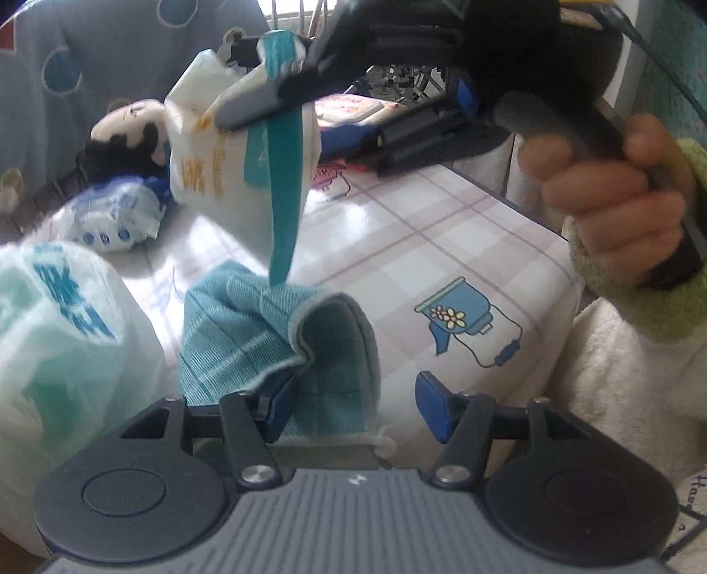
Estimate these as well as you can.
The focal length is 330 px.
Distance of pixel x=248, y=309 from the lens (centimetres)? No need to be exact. Depth: 15 cm.
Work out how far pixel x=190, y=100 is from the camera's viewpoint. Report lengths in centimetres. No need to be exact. Looks like 13 cm.
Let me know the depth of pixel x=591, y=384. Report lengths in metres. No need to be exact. That's 0.23 m.
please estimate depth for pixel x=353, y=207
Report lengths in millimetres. Roughly 308 mm from the viewpoint.
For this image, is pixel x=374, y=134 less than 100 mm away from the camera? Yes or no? No.
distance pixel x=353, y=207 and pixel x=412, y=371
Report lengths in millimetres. I'd say 175 mm.
